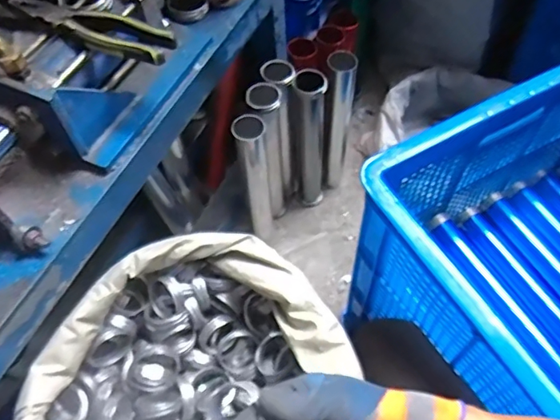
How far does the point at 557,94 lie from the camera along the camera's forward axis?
2.728 ft

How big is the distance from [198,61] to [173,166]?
0.993 ft

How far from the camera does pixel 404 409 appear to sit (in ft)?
1.36

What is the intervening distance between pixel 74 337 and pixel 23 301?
92mm

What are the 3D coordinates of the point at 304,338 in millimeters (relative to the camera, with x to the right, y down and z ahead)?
(30, 153, 612)

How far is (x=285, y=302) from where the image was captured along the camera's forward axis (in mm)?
634

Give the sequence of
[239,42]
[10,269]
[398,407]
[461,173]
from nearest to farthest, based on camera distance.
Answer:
1. [398,407]
2. [10,269]
3. [239,42]
4. [461,173]

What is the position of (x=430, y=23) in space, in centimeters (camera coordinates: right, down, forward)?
(35.5, -43.9, 119.4)

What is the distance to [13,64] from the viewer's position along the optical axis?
1.779 feet

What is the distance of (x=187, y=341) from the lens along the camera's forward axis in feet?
2.30

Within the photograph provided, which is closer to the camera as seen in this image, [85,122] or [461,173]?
[85,122]

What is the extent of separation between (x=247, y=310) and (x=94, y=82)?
0.35 metres

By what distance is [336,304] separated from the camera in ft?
3.48

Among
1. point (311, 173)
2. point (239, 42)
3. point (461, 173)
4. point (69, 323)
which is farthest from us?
point (311, 173)

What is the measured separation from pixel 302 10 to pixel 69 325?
66.0 cm

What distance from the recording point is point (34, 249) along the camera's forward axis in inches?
21.71

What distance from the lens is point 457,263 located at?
81.2 cm

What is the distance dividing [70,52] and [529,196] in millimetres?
768

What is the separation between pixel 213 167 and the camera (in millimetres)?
1133

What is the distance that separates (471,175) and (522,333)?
0.916 feet

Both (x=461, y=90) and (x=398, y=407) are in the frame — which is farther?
(x=461, y=90)

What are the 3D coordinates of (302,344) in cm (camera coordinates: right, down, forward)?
(2.7, 15.9, 61.2)

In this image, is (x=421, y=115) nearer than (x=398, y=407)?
No
